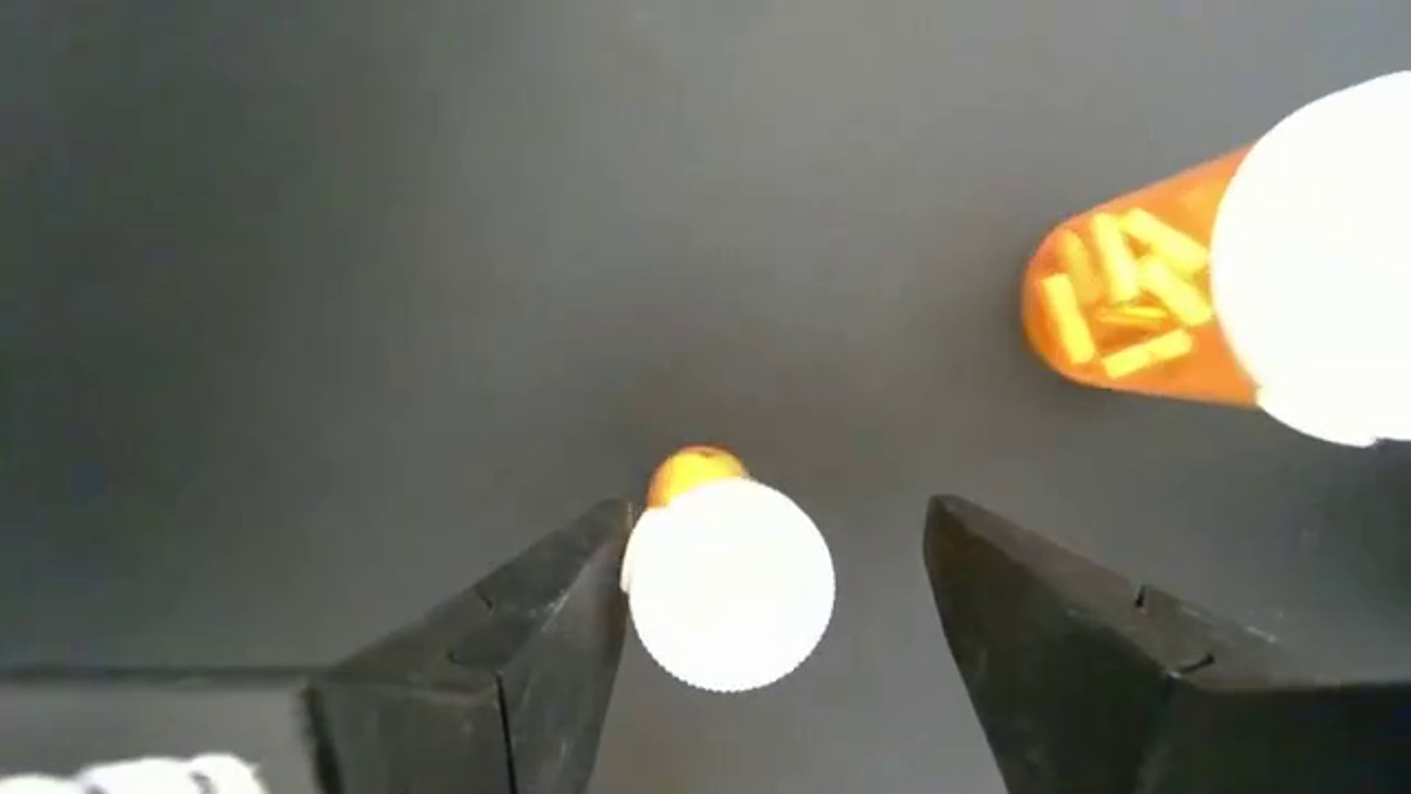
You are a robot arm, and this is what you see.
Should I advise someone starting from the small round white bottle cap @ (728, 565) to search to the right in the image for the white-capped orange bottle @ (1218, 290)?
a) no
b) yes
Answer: b
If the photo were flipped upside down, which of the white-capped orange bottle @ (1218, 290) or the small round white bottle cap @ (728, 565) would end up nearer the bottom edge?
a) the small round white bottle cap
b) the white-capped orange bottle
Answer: b
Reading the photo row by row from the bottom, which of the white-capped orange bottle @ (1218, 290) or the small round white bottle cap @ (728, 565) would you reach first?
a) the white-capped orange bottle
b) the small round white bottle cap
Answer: b
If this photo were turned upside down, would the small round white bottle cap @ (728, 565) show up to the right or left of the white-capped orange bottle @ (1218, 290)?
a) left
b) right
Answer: b
